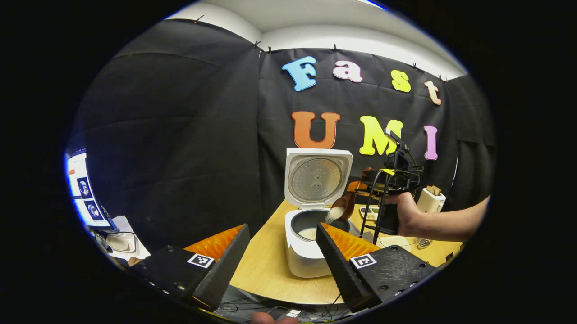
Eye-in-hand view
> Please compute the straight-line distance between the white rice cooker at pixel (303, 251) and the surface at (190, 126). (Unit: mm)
704 millimetres
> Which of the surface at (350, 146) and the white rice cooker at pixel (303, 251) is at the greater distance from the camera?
the surface at (350, 146)
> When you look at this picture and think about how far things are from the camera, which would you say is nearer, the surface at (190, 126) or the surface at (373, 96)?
the surface at (190, 126)
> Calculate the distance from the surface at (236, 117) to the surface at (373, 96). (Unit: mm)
873 millimetres
